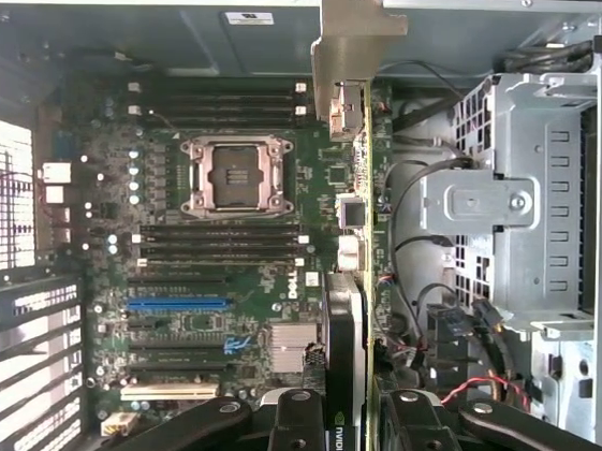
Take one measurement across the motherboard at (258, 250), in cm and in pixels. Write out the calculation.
Real size: about 28.1 cm
Opposite edges: (81, 255), (386, 247)
Size in the image = sqrt((386 - 81)^2 + (255 - 247)^2) = 305 px
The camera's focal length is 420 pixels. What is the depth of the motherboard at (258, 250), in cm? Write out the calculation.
Depth = focal length * real size / size in the image = 420 * 28.1 / 305 = 38.7 cm
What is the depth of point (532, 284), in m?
0.320
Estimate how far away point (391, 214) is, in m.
0.390
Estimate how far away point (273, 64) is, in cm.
36.2
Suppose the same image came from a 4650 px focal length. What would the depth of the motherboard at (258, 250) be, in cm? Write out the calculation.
Depth = focal length * real size / size in the image = 4650 * 28.1 / 305 = 428.4 cm
